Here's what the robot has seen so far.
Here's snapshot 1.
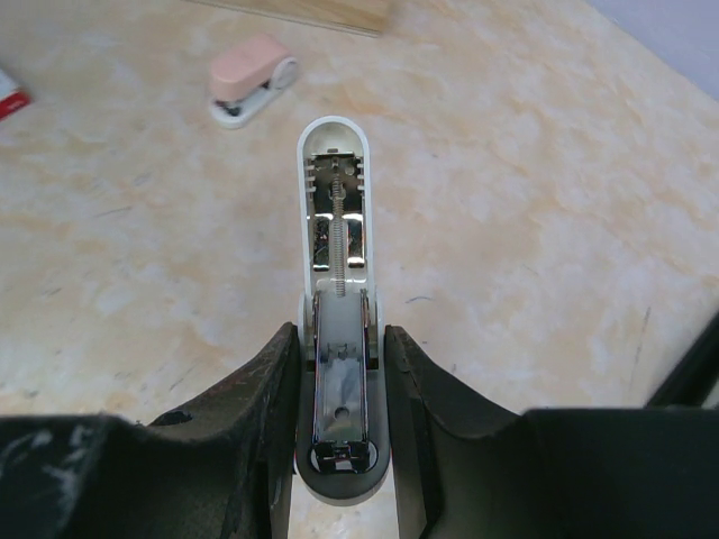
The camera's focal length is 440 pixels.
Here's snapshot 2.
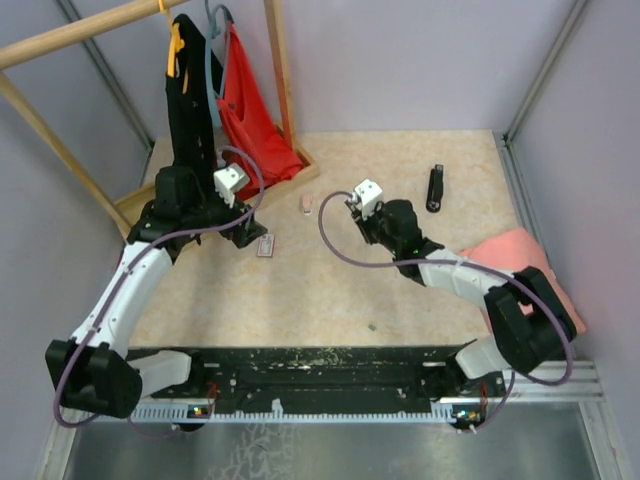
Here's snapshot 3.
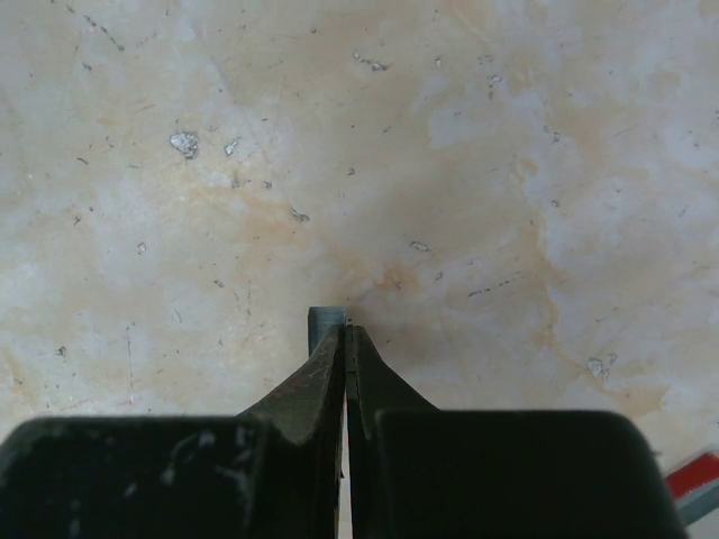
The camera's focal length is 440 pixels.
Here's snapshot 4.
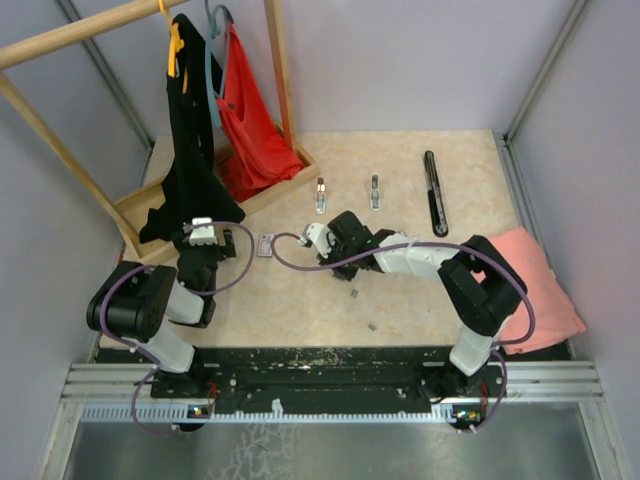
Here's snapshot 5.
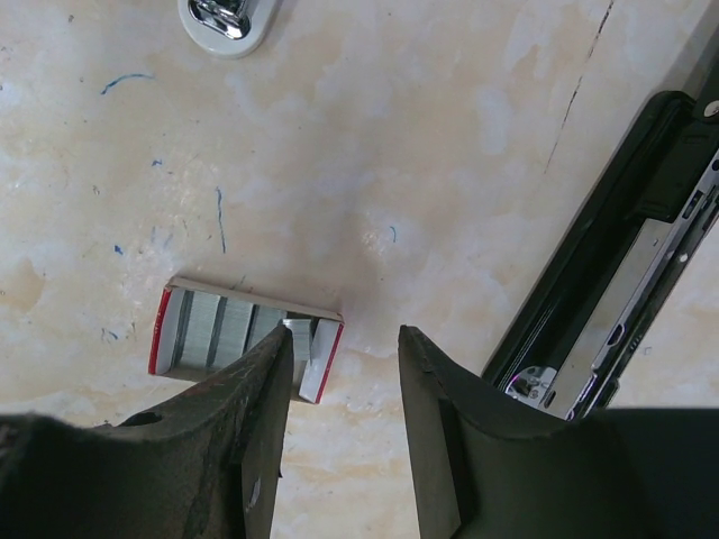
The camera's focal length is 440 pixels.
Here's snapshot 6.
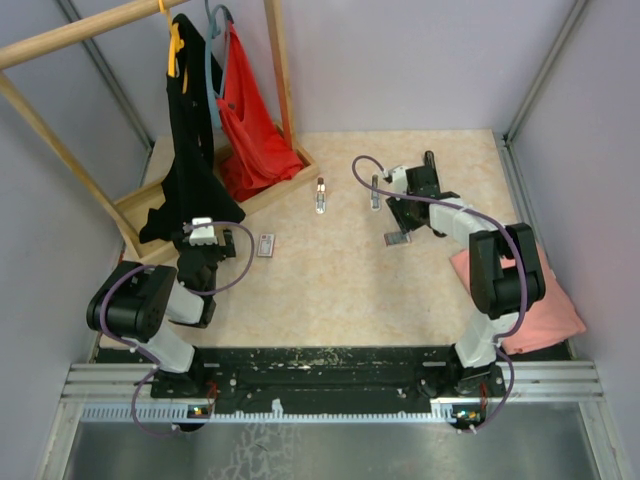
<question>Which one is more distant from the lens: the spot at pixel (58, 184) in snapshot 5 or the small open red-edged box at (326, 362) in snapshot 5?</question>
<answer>The small open red-edged box at (326, 362) in snapshot 5</answer>
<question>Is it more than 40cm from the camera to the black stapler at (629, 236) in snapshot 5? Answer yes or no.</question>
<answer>No</answer>
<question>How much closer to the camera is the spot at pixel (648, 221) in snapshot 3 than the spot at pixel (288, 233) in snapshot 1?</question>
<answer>12.1cm</answer>
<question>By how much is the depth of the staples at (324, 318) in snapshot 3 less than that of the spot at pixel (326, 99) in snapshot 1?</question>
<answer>15.6cm</answer>
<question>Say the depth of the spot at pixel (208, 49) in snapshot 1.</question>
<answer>30.2cm</answer>
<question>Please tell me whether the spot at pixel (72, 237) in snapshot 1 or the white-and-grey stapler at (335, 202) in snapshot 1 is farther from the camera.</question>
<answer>The spot at pixel (72, 237) in snapshot 1</answer>
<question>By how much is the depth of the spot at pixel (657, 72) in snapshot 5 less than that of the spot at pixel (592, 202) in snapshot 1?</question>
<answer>16.2cm</answer>
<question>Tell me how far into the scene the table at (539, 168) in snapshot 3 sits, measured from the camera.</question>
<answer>14.9cm</answer>
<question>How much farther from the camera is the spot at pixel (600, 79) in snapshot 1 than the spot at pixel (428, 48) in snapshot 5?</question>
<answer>21.9cm</answer>
